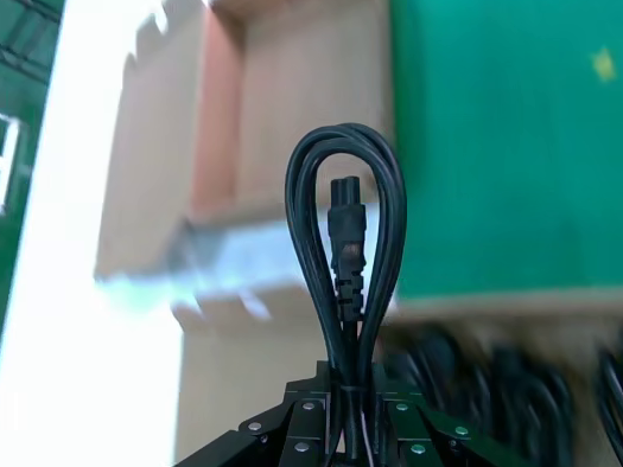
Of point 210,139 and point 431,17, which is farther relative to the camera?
point 210,139

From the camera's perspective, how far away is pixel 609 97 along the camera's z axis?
11.38 inches

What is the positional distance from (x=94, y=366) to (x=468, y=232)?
1.330 ft

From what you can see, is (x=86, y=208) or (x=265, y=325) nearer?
(x=265, y=325)

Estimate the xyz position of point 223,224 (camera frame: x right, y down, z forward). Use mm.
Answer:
(-72, -8, 385)

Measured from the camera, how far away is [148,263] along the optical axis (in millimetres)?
426

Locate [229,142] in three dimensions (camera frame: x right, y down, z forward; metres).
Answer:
(-0.079, -0.088, 0.450)

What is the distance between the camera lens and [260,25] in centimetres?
47.7

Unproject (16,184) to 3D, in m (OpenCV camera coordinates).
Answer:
(-1.472, -0.247, 2.345)

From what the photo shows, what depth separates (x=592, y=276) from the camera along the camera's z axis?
27.5cm

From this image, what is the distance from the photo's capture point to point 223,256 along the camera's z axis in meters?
0.436

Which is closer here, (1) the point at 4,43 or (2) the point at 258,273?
(2) the point at 258,273

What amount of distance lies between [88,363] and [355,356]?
1.460 feet

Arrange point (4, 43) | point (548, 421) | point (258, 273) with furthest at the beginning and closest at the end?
point (4, 43) > point (258, 273) > point (548, 421)

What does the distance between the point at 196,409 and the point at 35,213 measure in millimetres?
400

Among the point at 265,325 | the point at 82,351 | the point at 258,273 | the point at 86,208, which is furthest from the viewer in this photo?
the point at 86,208

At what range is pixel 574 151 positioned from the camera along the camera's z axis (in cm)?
29.4

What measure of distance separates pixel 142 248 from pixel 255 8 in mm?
263

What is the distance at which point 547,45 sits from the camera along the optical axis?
31.8 centimetres

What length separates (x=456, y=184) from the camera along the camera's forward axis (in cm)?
33.5

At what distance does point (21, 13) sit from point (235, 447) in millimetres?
3109

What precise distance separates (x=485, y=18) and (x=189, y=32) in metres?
0.288

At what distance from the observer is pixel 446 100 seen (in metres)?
0.352
